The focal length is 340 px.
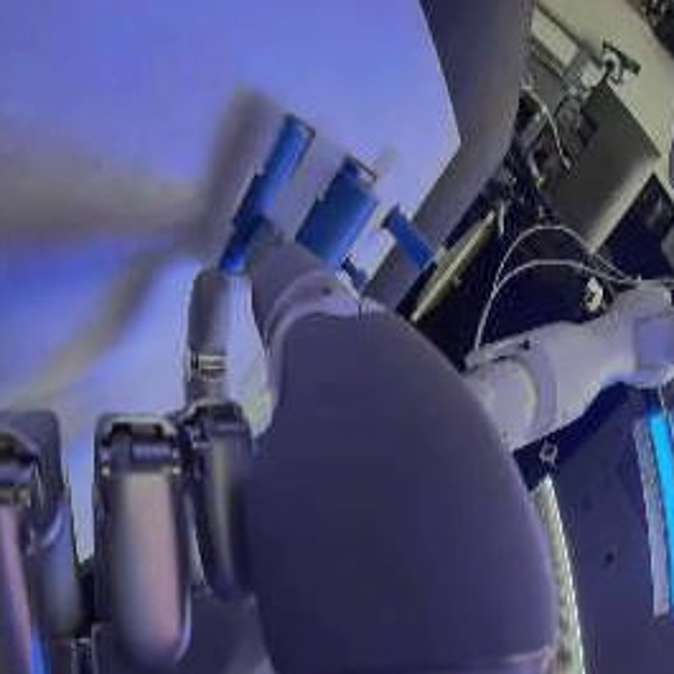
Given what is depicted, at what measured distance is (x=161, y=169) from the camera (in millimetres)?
87

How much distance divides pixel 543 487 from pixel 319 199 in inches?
129.37

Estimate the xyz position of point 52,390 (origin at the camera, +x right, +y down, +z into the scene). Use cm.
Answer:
(-10.2, 1.3, 9.3)

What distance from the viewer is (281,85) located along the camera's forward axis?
0.105 metres

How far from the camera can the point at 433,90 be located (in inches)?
7.91

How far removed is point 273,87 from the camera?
103 millimetres

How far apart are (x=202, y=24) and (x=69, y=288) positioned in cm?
7.1

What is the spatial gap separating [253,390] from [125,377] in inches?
6.40

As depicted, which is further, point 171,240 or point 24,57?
point 171,240

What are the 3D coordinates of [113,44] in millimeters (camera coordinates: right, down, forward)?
(-46, -54, 55)

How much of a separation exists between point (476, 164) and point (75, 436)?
53.0 cm

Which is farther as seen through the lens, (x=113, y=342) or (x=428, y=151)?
(x=428, y=151)

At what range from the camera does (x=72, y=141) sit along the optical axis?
59mm

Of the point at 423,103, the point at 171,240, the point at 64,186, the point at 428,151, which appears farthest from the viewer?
the point at 428,151

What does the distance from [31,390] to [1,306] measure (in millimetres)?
36

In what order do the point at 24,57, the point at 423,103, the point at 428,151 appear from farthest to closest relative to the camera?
1. the point at 428,151
2. the point at 423,103
3. the point at 24,57

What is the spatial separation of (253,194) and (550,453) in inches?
131.16

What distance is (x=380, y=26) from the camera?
0.405 ft

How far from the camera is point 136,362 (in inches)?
5.09

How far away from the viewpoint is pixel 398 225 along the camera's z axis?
10.02 inches

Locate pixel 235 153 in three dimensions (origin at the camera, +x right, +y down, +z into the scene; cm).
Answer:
(-3.3, -5.1, 10.8)

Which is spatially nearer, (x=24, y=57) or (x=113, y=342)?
(x=24, y=57)

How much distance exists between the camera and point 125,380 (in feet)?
0.425
